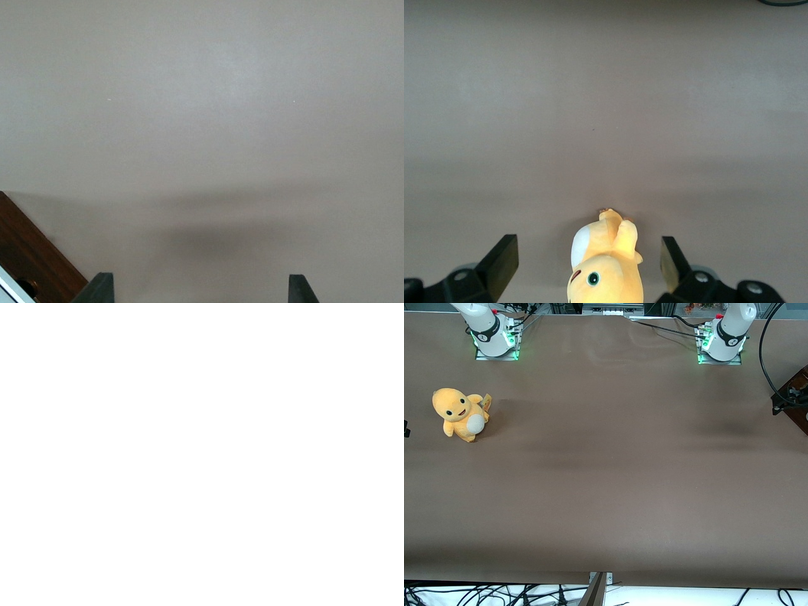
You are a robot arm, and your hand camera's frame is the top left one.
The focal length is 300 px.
**Question:** need the TCP aimed at the long white bar at (1,291), camera frame up or down?
**Answer:** Down.

**Question:** Side of the long white bar at (1,291) with respect to the end effector: left or right?
**Answer:** Left.

**Question:** How much approach distance remains between the fingertips and the long white bar at (1,291)? Report lengths in centimetres. No need to be exact. Spell it out.
**Answer:** Twenty-four centimetres.

